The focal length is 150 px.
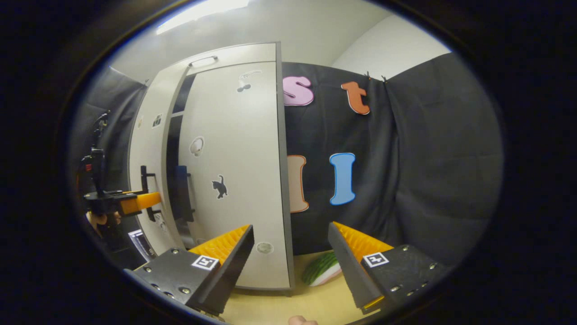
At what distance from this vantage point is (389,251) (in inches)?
2.56

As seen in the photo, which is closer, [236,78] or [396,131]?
[236,78]

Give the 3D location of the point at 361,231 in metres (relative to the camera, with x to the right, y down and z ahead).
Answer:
(0.456, 0.466, 0.739)

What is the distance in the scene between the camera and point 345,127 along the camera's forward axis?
704mm

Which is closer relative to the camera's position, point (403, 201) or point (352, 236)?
point (352, 236)

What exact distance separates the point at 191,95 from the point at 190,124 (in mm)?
110

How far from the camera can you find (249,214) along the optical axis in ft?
0.96

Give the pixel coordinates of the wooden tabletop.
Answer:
(270, 306)

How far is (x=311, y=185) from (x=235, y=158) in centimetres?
49.8

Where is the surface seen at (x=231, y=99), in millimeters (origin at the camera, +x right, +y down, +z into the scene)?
(-139, -183, 295)

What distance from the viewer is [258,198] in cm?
29.5

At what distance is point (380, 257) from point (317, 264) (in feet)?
2.35

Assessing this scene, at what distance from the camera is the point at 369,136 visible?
0.71 metres

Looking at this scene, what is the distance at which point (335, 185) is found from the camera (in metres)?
0.72

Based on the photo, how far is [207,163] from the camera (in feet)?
0.94

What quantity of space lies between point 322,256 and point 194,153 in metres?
0.79

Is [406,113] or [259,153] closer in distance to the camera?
[259,153]

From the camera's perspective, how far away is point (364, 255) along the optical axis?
75mm
